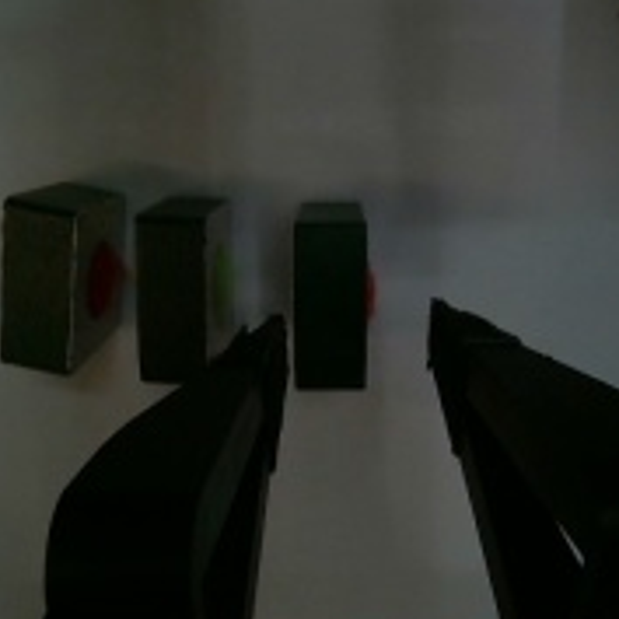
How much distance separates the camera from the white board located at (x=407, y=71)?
Somewhere near 17.4 centimeters.

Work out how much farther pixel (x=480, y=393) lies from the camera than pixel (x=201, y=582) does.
By about 3.3 centimeters.

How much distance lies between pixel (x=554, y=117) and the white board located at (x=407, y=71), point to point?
Estimated: 5.0 centimeters.

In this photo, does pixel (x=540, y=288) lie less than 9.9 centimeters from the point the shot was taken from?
no

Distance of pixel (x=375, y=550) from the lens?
Roughly 21.0 centimeters from the viewpoint.

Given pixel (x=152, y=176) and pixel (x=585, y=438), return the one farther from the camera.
My answer is pixel (x=152, y=176).

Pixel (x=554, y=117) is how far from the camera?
Around 17.4 centimeters.

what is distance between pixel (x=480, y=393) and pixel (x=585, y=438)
That's roughly 3.0 centimeters.

